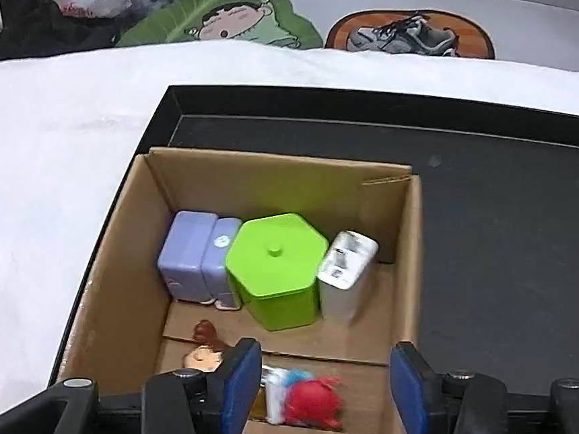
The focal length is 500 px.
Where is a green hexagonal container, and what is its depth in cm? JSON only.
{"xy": [275, 256], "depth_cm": 28.2}
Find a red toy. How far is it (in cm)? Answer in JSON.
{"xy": [312, 402], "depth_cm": 26.3}
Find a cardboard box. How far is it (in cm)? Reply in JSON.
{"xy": [128, 332], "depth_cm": 26.4}
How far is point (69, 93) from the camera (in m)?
0.442
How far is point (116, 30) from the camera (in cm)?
116.9
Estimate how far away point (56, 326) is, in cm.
32.5
